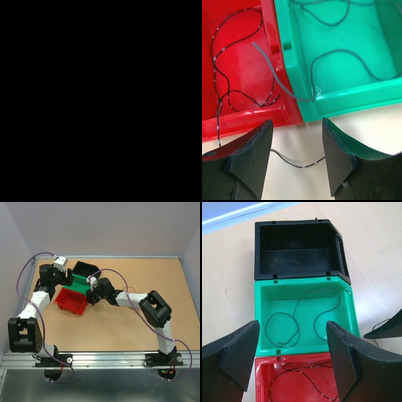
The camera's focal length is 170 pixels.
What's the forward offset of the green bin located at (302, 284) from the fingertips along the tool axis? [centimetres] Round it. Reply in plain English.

Around 12 cm to go.

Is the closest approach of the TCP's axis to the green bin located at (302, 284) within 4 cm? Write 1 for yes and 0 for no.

0

